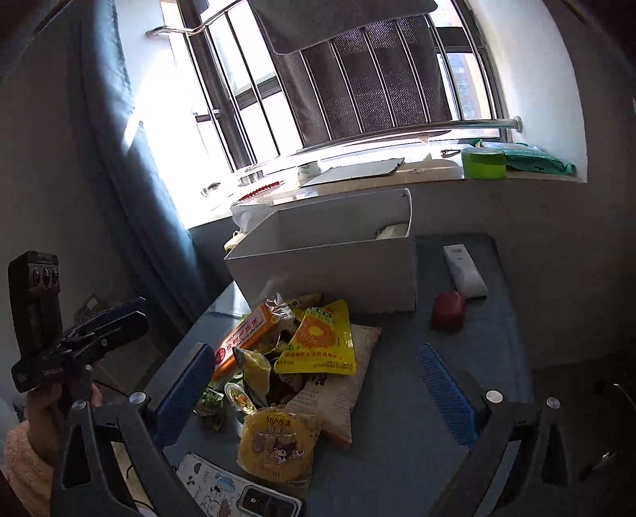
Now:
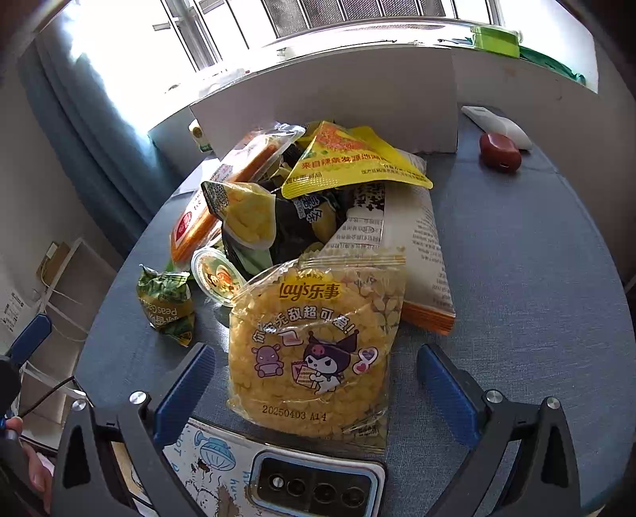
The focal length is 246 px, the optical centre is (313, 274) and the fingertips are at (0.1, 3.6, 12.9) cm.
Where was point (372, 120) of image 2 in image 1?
[351, 288]
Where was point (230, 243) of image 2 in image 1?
[246, 386]
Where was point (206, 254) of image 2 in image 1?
[233, 386]
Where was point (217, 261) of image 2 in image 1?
[239, 391]
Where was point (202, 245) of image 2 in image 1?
[231, 375]
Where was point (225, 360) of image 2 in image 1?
[238, 440]
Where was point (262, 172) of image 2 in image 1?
[269, 338]
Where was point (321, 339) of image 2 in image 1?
[281, 441]
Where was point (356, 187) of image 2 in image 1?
[310, 373]
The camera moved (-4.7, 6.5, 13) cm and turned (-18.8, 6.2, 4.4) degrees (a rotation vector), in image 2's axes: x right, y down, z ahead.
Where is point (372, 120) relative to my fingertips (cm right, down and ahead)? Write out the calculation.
Same point in image 1: (351, 288)
Lens distortion: too large to triangulate
Depth by eye ≈ 20.3 cm
Right of the camera ≈ 5.9 cm
Down from the camera ≈ -15.3 cm
From the fingertips = (right, down, depth) - fingertips = (5.9, -15.3, 20.3) - (0.1, 3.6, 12.9) = (5.8, -18.9, 7.4) cm
Between the fingers? no
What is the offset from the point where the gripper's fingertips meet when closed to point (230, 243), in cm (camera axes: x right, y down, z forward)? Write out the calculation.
Same point in image 1: (246, 386)
Lens distortion: too large to triangulate
Depth by eye ≈ 13.5 cm
Right of the camera ≈ -4.8 cm
Down from the camera ≈ -1.8 cm
From the fingertips = (right, down, depth) - fingertips = (-4.8, -1.8, 13.5) - (0.1, 3.6, 12.9) = (-4.9, -5.4, 0.6) cm
Between the fingers? no
